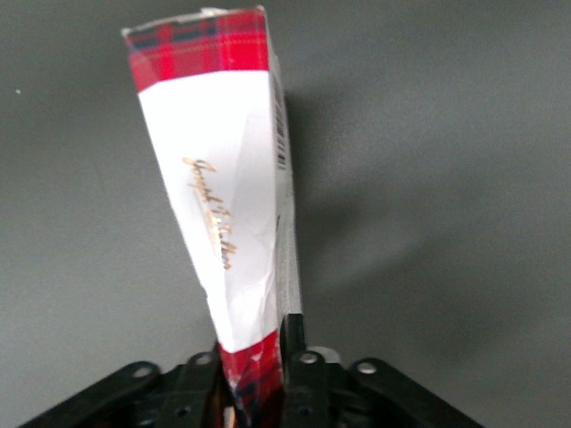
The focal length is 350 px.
1. How far from the camera would you say point (124, 110) is? No need to be exact. Reply in plain English.
About 199mm.
2. Depth of point (509, 364) from the viewer? No need to be exact. Reply in plain English.
I'd say 188mm.
3. Do you have the box in sight?
Yep
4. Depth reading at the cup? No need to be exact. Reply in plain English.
I don't see any cup in this image.
